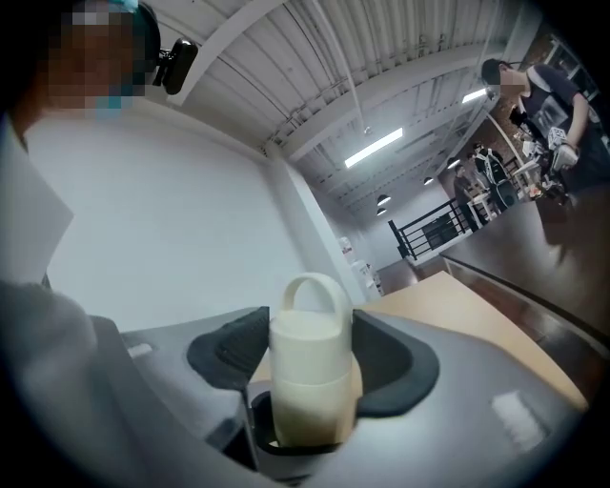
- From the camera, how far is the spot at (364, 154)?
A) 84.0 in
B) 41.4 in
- A)
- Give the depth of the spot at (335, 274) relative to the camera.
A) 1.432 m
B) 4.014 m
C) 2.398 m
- A)
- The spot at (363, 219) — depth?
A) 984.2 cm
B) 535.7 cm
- B)
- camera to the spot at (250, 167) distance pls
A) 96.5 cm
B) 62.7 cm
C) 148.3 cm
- C)
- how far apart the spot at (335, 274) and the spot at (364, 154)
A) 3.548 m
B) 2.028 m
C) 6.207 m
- B)
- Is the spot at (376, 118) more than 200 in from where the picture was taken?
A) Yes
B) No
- B)
